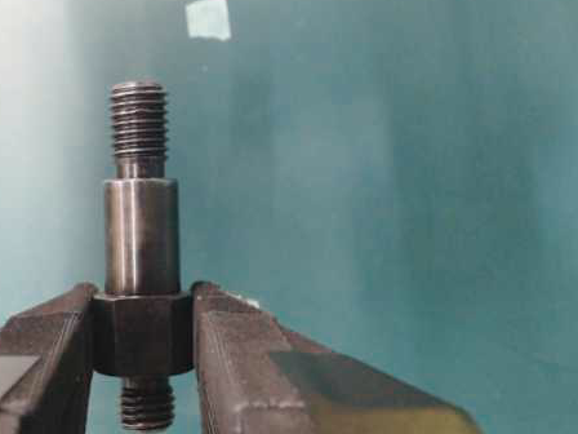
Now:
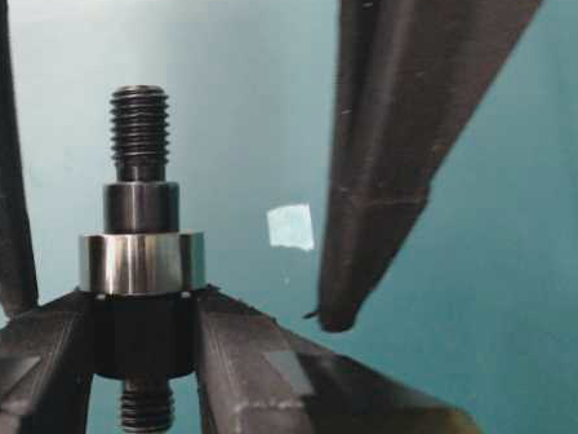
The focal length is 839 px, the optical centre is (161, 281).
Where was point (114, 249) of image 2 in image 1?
moved
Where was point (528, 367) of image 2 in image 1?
[429, 135]
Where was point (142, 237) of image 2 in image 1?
moved
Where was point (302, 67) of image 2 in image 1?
out of view
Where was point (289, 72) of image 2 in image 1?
out of view
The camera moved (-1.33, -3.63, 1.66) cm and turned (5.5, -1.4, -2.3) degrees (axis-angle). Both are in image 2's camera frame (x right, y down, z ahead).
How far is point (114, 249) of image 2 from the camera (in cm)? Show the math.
Same point in image 1: it moved, so can't triangulate
Estimated depth ≈ 14.7 cm
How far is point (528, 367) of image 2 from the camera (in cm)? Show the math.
Same point in image 1: (429, 135)
Lens distortion: small
With the camera's turn undone = (429, 135) rotated by (-5.5, 1.4, 2.3) degrees = (453, 227)
Shift in y = 227 − 367 = -140 px
Pixels from centre = 227 − 281 = -54 px
Depth = (focal length × move down − pixels from centre × move ahead) / shift = (839 × (-3.63) − (-54) × 1.66) / (-140) = (-3045.57 − (-89.64)) / (-140) = -2955.93 / (-140) = 21.1 cm
